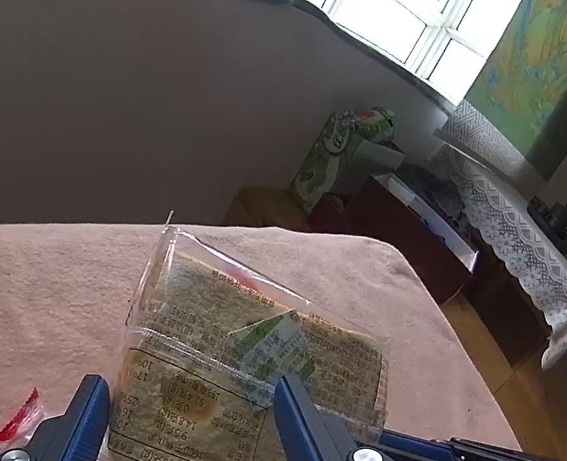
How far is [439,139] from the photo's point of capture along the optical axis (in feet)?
3.904

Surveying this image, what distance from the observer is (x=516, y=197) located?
1.392m

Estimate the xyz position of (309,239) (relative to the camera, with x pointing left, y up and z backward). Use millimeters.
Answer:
(-25, -8, -384)

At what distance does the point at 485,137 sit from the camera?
1.263 metres

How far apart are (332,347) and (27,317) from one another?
0.161 meters

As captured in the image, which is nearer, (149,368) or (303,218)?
(149,368)

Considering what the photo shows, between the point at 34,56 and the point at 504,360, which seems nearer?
the point at 34,56

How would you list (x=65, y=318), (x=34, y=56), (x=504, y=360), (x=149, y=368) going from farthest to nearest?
(x=504, y=360)
(x=34, y=56)
(x=65, y=318)
(x=149, y=368)

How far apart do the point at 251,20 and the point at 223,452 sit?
70.3cm

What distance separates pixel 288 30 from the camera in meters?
0.695

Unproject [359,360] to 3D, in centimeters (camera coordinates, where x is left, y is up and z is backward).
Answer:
(-3.3, -5.2, -15.3)

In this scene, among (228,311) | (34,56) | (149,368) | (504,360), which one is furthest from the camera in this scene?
(504,360)

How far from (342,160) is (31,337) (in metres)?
0.807

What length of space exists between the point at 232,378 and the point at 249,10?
0.675 m

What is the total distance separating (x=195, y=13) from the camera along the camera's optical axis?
0.579 m

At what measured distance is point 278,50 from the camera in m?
0.715

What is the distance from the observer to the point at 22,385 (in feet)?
0.484

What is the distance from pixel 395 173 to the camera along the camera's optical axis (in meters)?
0.998

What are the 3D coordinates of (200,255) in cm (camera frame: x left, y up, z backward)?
(2.9, -0.8, -13.4)

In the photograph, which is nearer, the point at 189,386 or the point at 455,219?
the point at 189,386

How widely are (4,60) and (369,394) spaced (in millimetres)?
633

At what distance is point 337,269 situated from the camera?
0.368 meters

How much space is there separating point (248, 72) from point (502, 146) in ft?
3.810
